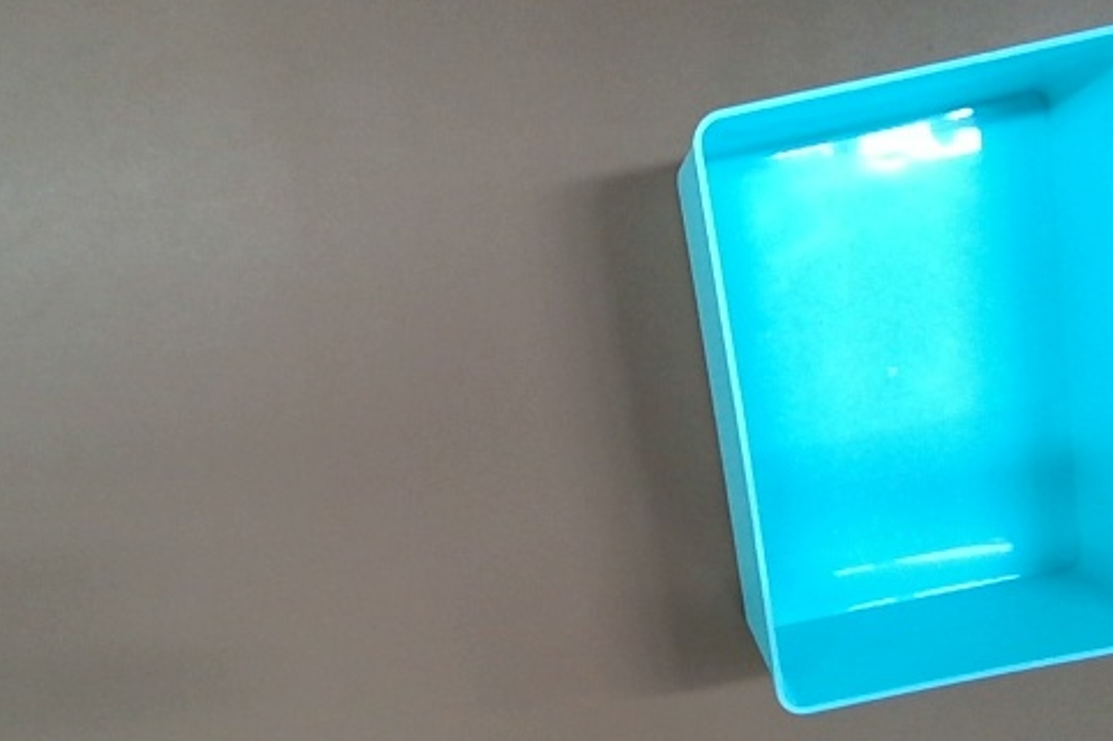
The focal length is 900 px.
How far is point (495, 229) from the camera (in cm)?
53.7
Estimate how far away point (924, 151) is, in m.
0.527
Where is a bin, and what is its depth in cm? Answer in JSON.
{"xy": [924, 370], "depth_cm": 55.4}
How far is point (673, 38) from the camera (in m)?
0.515
